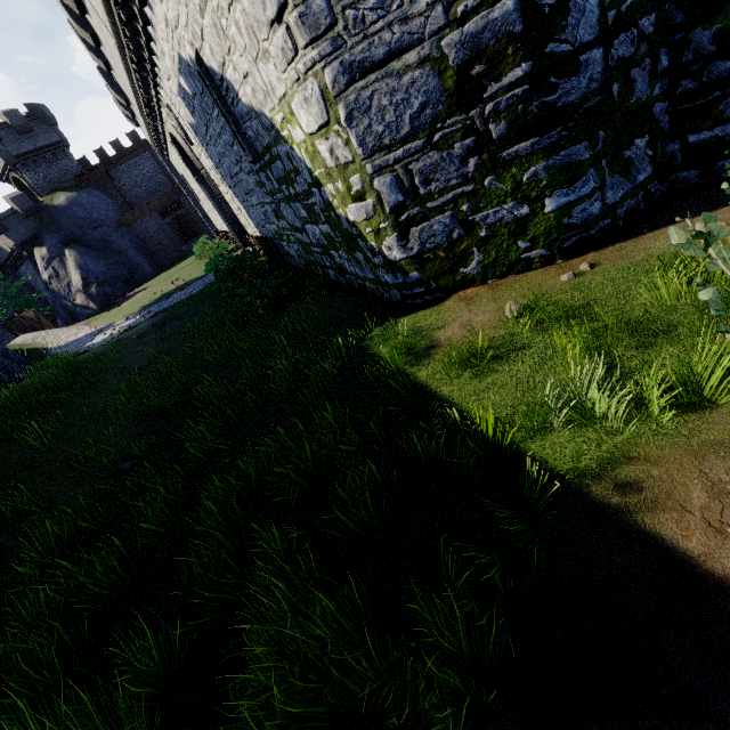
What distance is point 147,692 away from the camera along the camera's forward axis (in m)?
3.20

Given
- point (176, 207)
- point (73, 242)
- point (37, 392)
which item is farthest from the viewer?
point (176, 207)

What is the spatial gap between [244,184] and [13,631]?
11840 millimetres

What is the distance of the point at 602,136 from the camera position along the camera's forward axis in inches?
190

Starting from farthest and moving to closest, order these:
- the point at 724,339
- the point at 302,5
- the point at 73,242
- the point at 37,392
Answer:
the point at 73,242
the point at 37,392
the point at 302,5
the point at 724,339

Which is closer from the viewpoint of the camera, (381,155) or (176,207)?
(381,155)

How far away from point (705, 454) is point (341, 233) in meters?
6.36

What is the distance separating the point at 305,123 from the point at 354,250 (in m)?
2.29

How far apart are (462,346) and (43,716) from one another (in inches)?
219

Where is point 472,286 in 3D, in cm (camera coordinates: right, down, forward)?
(182, -132, 617)

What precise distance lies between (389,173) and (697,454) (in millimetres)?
4853

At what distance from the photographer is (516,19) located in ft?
13.2

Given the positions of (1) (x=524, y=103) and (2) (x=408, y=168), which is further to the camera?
(2) (x=408, y=168)

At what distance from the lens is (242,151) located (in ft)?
30.0

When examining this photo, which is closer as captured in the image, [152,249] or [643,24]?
[643,24]

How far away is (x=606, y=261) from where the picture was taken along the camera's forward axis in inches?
199

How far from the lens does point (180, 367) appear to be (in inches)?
386

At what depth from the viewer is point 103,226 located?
3566cm

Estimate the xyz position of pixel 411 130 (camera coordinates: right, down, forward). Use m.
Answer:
(0.63, -3.17, 4.94)

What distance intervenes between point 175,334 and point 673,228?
14055 millimetres

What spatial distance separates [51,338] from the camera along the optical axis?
2903 centimetres

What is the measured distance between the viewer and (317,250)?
31.2ft

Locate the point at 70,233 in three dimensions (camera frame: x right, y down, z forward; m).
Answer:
(-28.27, -12.63, 35.00)
